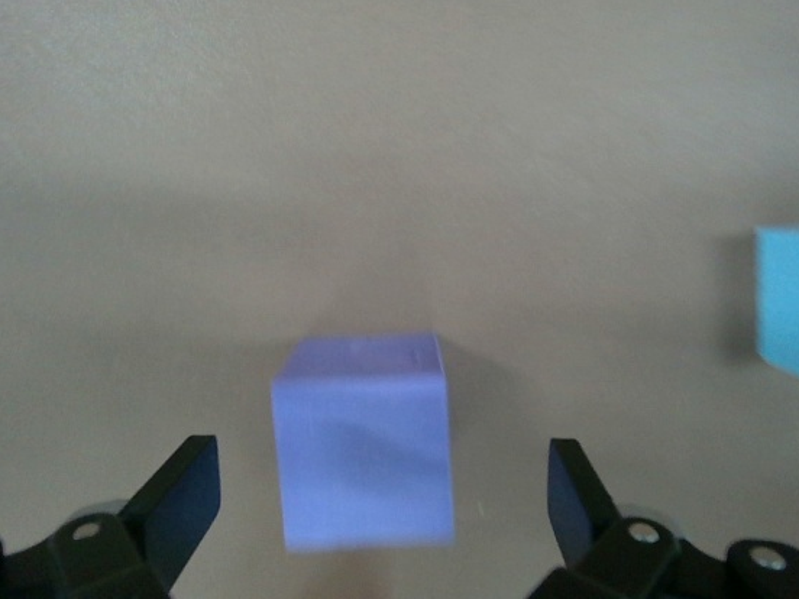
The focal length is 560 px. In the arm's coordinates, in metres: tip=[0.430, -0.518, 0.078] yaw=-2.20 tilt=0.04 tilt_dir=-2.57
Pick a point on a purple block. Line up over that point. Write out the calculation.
Purple block: pixel (361, 414)
Going straight down, the gripper lands at: (385, 431)
Offset right in the picture ~ -0.008 m
Offset up in the picture ~ 0.006 m
Picture right, in the arm's axes = (cos(yaw), sin(yaw)) = (cos(-2.20), sin(-2.20)) = (-0.589, -0.808)
Picture up, in the arm's axes = (-sin(yaw), cos(yaw)) = (0.808, -0.589)
Move = offset right * picture right + offset up * picture up = -0.008 * (-0.589, -0.808) + 0.006 * (0.808, -0.589) = (0.010, 0.003) m
Target = tip + move = (0.430, -0.518) + (0.010, 0.003) = (0.440, -0.515) m
Distance to move = sqrt(0.010**2 + 0.003**2) = 0.010 m
Lined up before moving (within 0.02 m)? 0.010 < 0.02, so yes
